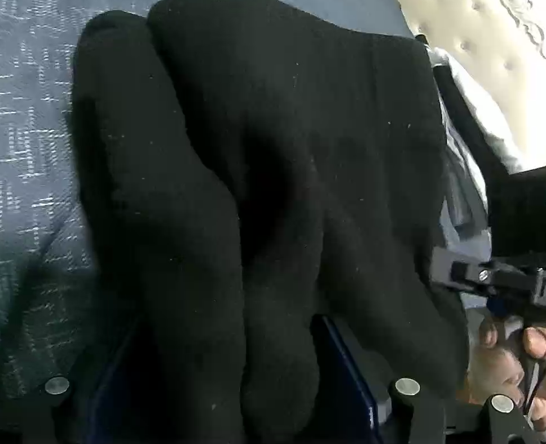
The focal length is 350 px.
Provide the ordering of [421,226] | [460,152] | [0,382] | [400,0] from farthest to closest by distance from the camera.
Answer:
1. [400,0]
2. [460,152]
3. [421,226]
4. [0,382]

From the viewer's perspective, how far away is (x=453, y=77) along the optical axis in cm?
54.1

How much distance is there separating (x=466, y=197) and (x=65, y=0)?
61.3 cm

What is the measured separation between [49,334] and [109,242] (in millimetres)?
40

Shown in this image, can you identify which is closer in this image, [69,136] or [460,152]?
[69,136]

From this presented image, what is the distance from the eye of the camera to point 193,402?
7.8 cm

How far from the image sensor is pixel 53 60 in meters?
0.105

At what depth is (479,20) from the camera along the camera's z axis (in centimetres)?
74.9

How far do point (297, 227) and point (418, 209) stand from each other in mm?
99

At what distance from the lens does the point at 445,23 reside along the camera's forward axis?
0.815 metres

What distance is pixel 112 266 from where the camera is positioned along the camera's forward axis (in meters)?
0.117

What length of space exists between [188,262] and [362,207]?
9.1cm

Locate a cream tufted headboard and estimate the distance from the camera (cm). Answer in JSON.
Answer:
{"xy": [484, 7], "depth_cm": 73.0}

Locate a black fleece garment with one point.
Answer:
[286,122]

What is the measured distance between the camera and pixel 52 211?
100mm

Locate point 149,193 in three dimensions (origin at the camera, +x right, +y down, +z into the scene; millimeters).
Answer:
(-29, -7, 79)

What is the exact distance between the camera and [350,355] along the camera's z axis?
0.084 metres

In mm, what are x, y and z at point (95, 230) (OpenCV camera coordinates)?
(-63, 3, 114)

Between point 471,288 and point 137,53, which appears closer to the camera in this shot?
point 137,53
